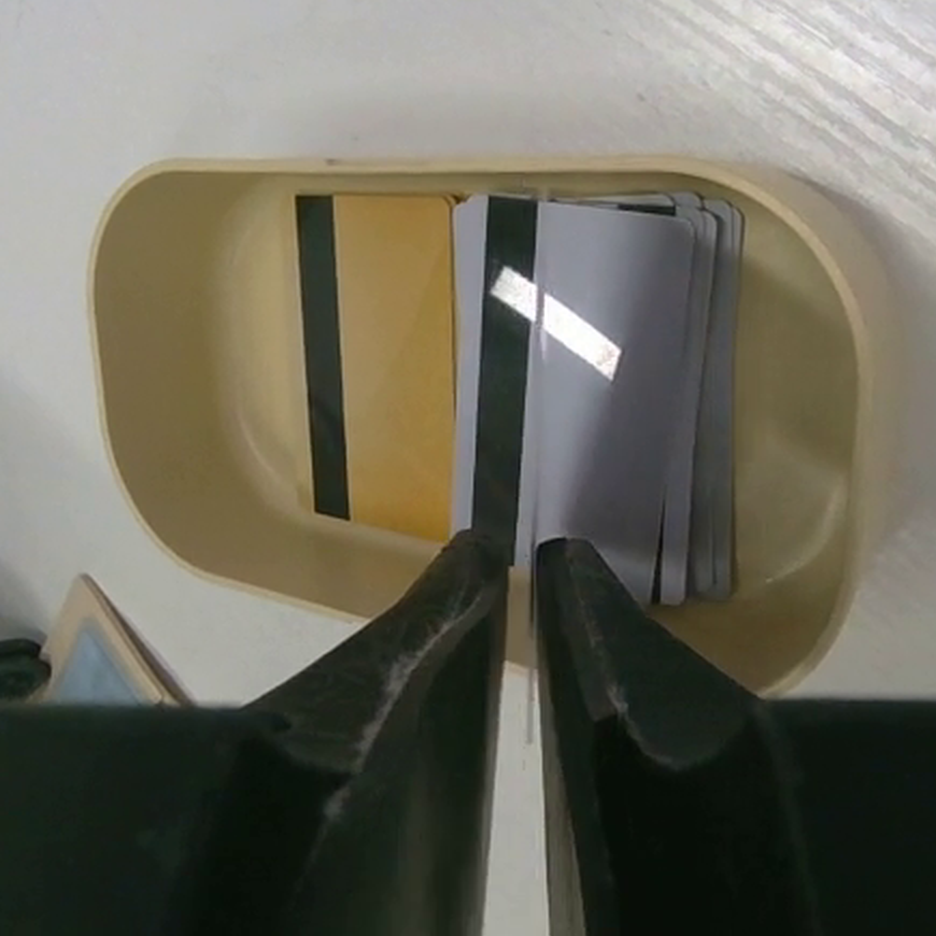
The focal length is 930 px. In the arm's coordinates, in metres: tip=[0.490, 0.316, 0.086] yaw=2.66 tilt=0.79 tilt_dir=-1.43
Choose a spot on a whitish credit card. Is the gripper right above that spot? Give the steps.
Whitish credit card: at (599, 375)
Spot straight below the gripper: (655, 453)
Gap right in the picture ≈ -0.014 m
Gap up in the picture ≈ 0.015 m
Picture right, in the arm's axes = (cos(yaw), sin(yaw)) = (cos(2.66), sin(2.66)) = (-0.886, 0.463)
Picture up, in the arm's axes = (-sin(yaw), cos(yaw)) = (-0.463, -0.886)
Move = gap right · picture right + gap up · picture up = -0.014 · (-0.886, 0.463) + 0.015 · (-0.463, -0.886) = (0.005, -0.020) m
Goal = tip + move = (0.490, 0.316) + (0.005, -0.020) = (0.495, 0.296) m
Distance to move = √(0.005² + (-0.020)²) = 0.021 m
Lined up (within 0.02 m)? 0.021 ≥ 0.02, so no
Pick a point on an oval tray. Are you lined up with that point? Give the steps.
Oval tray: at (803, 622)
Spot straight below the gripper: (655, 453)
Gap right in the picture ≈ 0.035 m
Gap up in the picture ≈ -0.027 m
Picture right, in the arm's axes = (cos(yaw), sin(yaw)) = (cos(2.66), sin(2.66)) = (-0.886, 0.463)
Picture up, in the arm's axes = (-sin(yaw), cos(yaw)) = (-0.463, -0.886)
Move = gap right · picture right + gap up · picture up = 0.035 · (-0.886, 0.463) + (-0.027) · (-0.463, -0.886) = (-0.019, 0.040) m
Goal = tip + move = (0.490, 0.316) + (-0.019, 0.040) = (0.471, 0.356) m
Distance to move = √((-0.019)² + 0.040²) = 0.044 m
Lined up (within 0.02 m)? 0.044 ≥ 0.02, so no
